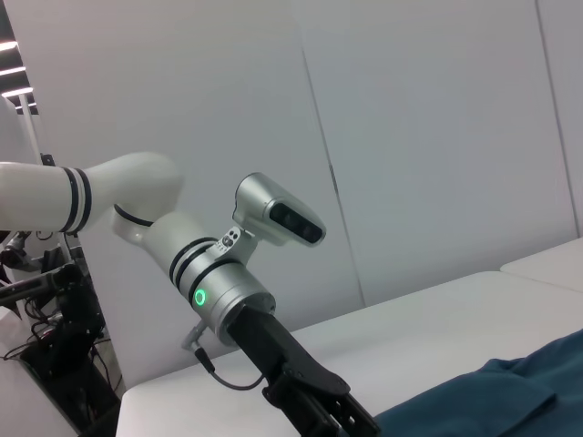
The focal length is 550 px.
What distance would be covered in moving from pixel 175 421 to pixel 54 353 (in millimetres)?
1063

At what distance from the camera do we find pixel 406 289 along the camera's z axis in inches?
40.01

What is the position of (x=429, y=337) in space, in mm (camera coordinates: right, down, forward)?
(170, 148, 708)

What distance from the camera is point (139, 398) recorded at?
837mm

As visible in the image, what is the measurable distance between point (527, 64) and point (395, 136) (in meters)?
0.271

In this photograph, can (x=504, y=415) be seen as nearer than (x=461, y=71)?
Yes

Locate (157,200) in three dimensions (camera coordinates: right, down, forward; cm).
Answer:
(-14.9, -2.2, 59.2)

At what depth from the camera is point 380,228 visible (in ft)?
3.275

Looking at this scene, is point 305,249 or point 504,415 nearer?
point 504,415

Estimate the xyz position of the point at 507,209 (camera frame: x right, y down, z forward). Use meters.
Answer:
(0.394, -0.022, 1.036)

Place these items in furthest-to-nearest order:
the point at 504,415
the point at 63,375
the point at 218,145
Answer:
the point at 63,375 → the point at 218,145 → the point at 504,415

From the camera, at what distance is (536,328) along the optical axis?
65.9 centimetres

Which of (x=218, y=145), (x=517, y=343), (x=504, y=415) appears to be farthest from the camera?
(x=218, y=145)

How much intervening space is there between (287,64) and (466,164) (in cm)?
37.2

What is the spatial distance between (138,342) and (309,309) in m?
0.296

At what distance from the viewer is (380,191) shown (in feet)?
3.251

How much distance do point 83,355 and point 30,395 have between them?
18.4cm

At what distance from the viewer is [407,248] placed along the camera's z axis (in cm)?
101.0

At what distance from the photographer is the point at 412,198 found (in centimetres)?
100.3

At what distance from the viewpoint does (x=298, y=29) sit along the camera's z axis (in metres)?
0.935

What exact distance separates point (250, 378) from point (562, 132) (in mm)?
712

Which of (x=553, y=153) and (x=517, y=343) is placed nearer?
(x=517, y=343)

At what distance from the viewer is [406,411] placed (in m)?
0.517
